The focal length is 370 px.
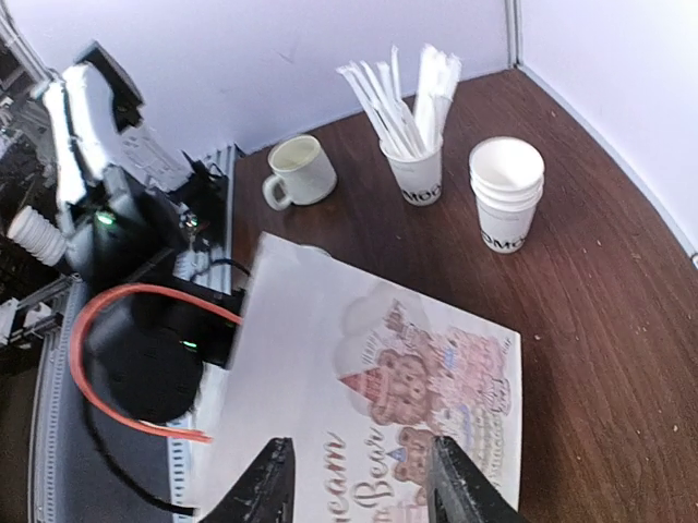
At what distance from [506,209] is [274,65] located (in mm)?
585

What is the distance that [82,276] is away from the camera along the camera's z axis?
208 millimetres

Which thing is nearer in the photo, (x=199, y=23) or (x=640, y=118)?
(x=640, y=118)

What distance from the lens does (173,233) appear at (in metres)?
0.231

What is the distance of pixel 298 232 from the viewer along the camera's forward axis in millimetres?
619

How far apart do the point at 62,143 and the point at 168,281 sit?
0.170 meters

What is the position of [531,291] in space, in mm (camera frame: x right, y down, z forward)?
(234, 43, 451)

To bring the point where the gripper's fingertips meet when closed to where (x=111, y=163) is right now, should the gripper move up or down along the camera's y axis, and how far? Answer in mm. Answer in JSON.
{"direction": "up", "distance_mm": 124}

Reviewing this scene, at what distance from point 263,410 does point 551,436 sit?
33.5 centimetres

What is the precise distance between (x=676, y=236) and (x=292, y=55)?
2.609ft

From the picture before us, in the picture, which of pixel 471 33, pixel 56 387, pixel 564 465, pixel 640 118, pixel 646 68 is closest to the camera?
pixel 564 465

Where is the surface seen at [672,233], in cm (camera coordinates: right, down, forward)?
(48.9, -3.9, 42.3)

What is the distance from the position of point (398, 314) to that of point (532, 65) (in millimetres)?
765

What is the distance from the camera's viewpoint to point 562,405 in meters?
0.362

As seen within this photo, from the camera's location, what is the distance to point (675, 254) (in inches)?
15.92

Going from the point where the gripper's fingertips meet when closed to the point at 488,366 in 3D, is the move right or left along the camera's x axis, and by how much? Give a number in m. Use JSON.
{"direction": "right", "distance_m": 0.120}

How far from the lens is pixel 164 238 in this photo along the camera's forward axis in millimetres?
226

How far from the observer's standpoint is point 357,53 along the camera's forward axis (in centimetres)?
72.2

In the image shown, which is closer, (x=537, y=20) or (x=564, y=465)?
(x=564, y=465)

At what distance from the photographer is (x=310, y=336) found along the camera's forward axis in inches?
9.28

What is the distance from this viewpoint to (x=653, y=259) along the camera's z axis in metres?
0.414

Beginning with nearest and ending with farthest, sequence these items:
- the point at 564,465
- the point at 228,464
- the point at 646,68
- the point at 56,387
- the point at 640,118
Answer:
the point at 228,464 < the point at 564,465 < the point at 646,68 < the point at 640,118 < the point at 56,387

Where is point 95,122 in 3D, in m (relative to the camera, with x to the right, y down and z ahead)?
(-0.216, -0.114, 0.242)

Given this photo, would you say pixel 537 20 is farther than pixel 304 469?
Yes

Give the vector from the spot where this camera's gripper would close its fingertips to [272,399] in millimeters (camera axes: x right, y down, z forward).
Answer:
(-50, 28, 112)

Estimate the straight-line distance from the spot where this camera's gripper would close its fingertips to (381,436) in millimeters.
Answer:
150

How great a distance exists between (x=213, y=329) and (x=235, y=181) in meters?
0.574
